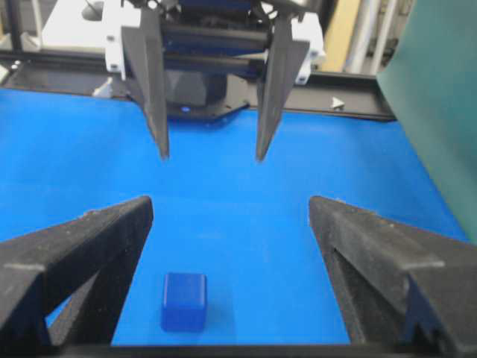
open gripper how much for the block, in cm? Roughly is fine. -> 4cm.
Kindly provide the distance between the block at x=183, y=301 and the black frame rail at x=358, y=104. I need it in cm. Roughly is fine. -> 59cm.
